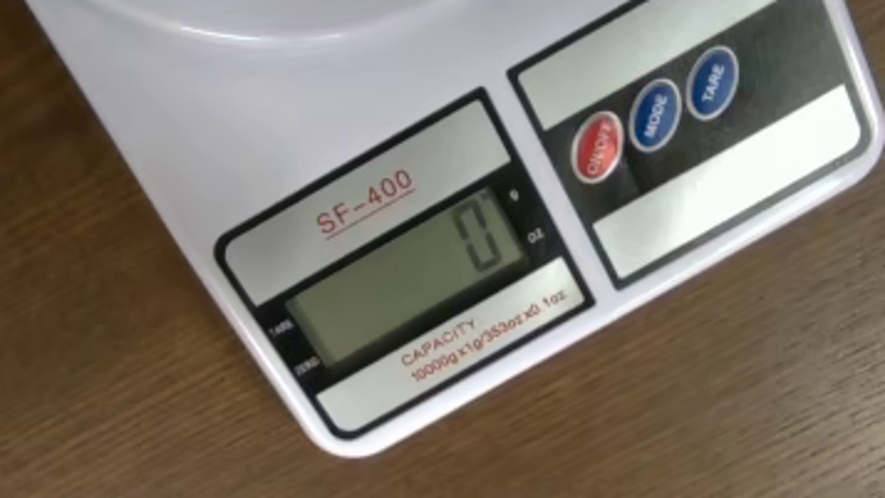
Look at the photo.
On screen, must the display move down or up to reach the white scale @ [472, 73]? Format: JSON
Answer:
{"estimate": "up"}
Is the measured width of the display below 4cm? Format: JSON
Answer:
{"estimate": true}
